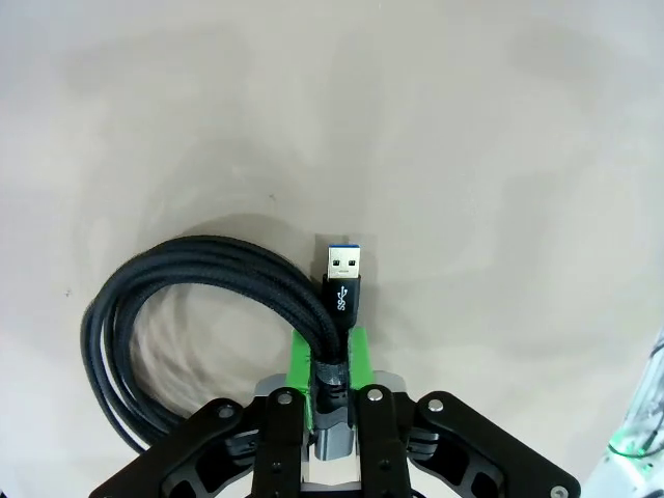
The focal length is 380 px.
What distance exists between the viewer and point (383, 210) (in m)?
0.146

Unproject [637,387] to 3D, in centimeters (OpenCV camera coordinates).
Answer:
(21.7, 9.3, 19.0)

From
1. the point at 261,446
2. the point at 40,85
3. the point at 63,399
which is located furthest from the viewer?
the point at 63,399

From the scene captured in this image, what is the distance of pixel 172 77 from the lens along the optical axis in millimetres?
126

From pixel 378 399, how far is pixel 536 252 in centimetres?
10.5

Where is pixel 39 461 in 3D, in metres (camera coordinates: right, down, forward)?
(-0.240, 0.169, 0.207)

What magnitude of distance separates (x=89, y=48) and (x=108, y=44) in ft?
0.033

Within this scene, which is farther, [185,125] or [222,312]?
[222,312]

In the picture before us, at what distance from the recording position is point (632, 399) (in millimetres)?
194

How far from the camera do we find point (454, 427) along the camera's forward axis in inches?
3.60

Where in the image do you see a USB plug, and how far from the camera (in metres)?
[342,272], 0.145 metres

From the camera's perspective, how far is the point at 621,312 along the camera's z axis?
16.7cm

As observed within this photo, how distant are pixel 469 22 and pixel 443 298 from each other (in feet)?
0.384

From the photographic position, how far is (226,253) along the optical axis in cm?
13.5

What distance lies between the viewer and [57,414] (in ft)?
0.608

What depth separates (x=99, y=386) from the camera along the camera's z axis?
0.142m

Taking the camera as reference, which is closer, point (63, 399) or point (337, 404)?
point (337, 404)

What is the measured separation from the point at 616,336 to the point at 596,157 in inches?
4.31
